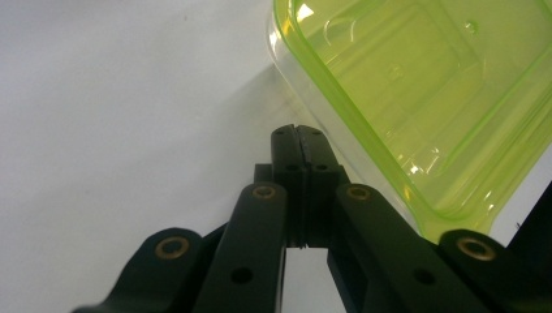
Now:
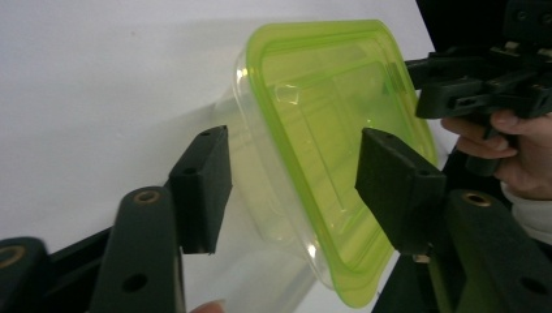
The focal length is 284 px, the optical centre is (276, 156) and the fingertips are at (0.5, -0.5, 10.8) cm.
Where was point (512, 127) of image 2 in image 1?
out of view
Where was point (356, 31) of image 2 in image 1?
out of view
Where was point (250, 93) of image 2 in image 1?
[289, 53]
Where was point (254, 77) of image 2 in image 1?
[289, 34]
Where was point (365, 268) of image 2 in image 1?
[469, 212]
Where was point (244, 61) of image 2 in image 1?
[274, 22]
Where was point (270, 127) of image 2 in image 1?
[318, 86]
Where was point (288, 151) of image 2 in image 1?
[346, 105]
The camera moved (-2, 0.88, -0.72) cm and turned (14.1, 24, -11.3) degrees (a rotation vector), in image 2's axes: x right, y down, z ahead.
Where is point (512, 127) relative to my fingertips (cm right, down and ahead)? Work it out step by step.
Same point in image 1: out of view, so can't triangulate
Depth by eye ≈ 19.5 cm
Right of the camera ≈ 16.4 cm
Down from the camera ≈ -2.1 cm
Offset = (right, down, depth) − fingertips = (16.4, -2.1, 19.5) − (0.5, -0.5, 10.8) = (15.9, -1.6, 8.7) cm
Between the fingers? no
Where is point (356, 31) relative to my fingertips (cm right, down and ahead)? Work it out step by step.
Same point in image 1: out of view, so can't triangulate
Depth by eye ≈ 15.7 cm
Right of the camera = (x − centre x) × depth ÷ focal length = (356 − 276) × 15.7 ÷ 284 = 4.4 cm
Down from the camera = (y − centre y) × depth ÷ focal length = (31 − 156) × 15.7 ÷ 284 = -6.9 cm
Offset = (right, down, depth) − fingertips = (4.4, -6.9, 15.7) − (0.5, -0.5, 10.8) = (3.9, -6.4, 4.9) cm
Between the fingers? no
